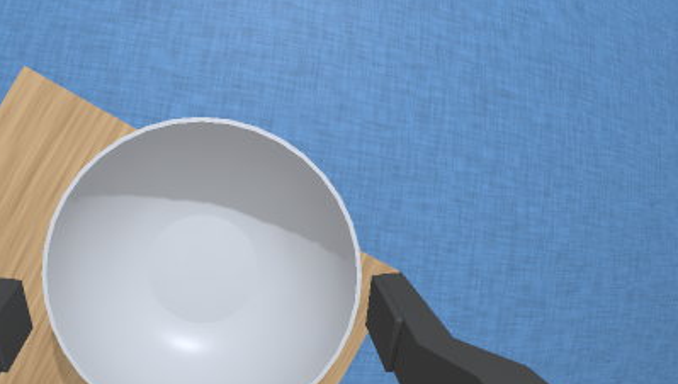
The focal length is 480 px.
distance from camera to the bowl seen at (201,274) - 33.5 centimetres
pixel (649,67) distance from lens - 48.4 centimetres
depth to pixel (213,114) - 35.0 centimetres
